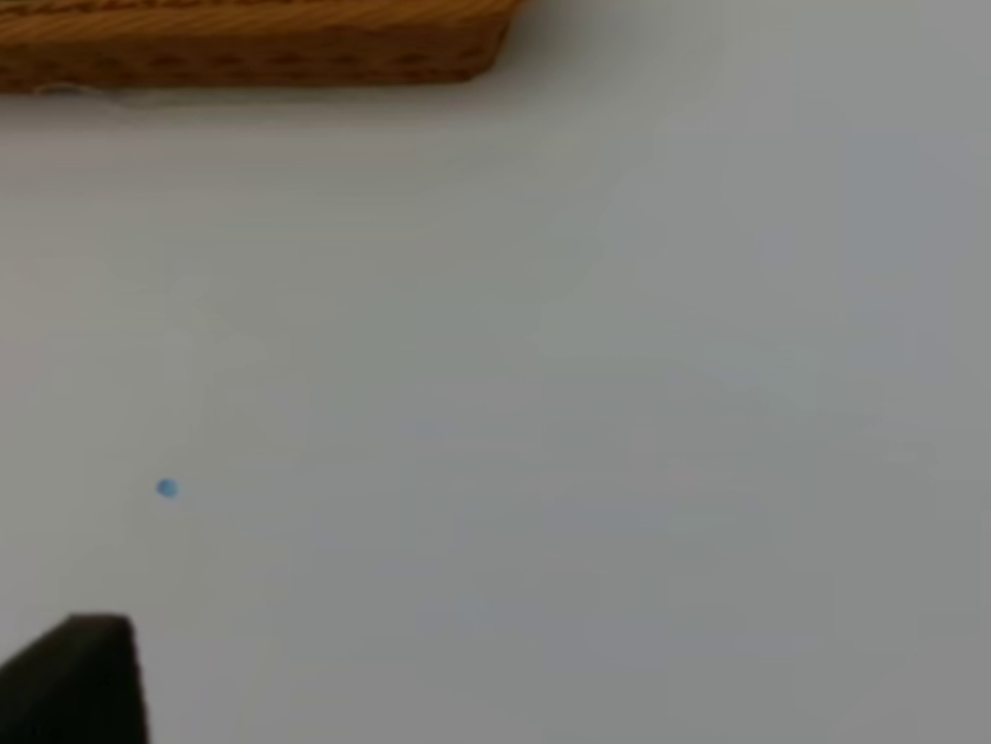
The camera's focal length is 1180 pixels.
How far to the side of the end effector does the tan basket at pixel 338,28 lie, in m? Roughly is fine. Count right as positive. -0.08
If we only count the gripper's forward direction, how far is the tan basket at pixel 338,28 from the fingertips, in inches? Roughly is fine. 14
